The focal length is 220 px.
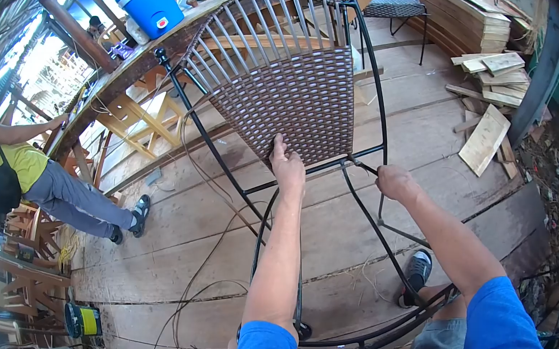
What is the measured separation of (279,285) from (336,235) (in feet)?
1.981

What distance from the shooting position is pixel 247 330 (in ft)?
0.847

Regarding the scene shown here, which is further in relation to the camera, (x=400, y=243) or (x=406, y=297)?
(x=400, y=243)

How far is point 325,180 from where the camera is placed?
1034mm

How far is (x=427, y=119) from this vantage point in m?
0.955

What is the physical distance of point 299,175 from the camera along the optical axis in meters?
0.414

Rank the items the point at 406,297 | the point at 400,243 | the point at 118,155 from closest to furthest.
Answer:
the point at 406,297 < the point at 400,243 < the point at 118,155

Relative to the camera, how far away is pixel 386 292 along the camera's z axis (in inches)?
28.27

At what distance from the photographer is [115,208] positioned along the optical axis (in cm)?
101.8

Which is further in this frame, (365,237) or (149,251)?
(149,251)

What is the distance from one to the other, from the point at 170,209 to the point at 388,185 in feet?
3.781

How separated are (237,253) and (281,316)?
719 mm

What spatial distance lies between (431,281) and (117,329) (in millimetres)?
1839

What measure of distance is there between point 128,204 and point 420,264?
176.5 cm

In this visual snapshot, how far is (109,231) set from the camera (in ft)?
3.794

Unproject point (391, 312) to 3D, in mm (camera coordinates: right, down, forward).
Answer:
(462, 536, 674)

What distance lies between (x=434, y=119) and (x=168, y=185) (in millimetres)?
1605

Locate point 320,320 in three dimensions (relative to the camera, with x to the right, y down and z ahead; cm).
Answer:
(17.1, 58.1, 73.8)

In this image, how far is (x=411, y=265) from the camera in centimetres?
72.3

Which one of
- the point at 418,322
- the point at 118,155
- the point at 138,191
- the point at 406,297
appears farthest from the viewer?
the point at 118,155

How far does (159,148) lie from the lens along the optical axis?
144.3 cm

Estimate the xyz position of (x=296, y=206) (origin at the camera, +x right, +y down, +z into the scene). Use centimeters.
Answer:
(3.0, 5.7, 39.5)

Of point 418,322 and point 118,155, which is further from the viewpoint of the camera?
point 118,155
